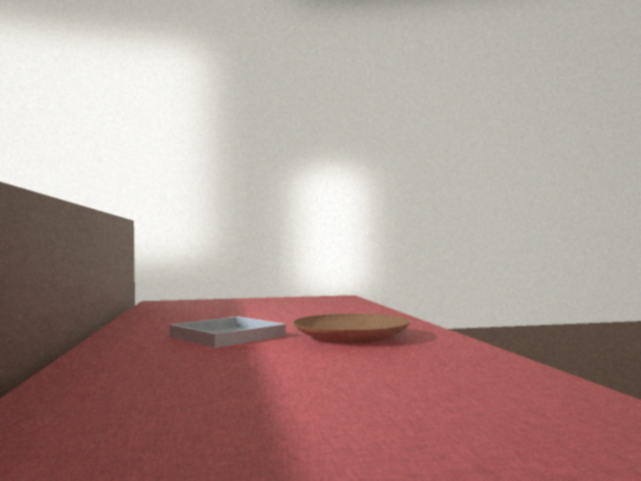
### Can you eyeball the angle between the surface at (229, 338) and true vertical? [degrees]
1 degree.

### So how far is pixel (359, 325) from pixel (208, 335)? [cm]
31 cm.

